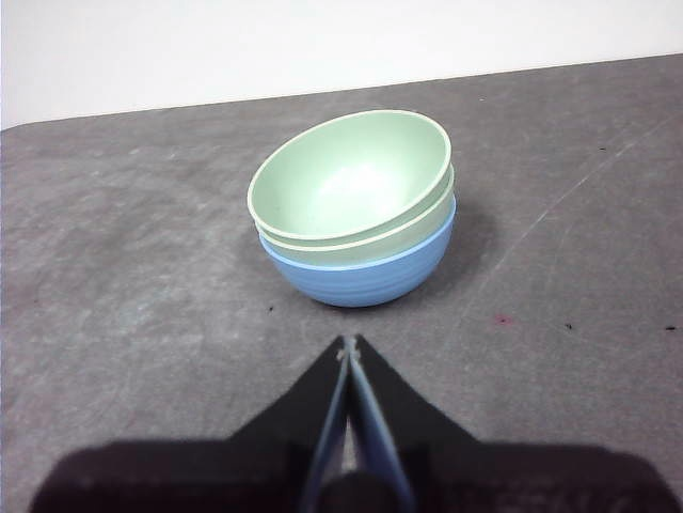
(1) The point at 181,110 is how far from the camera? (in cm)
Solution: It's about 83.8cm away.
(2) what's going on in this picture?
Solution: two pale green bowls are stacked in a blue one on a dark grey surface, with a dark gripper at the bottom edge.
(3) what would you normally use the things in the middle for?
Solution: holding or serving food
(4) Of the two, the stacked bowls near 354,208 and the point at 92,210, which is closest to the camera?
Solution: The stacked bowls near 354,208 is nearer the lens.
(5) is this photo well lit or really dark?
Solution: fairly well lit
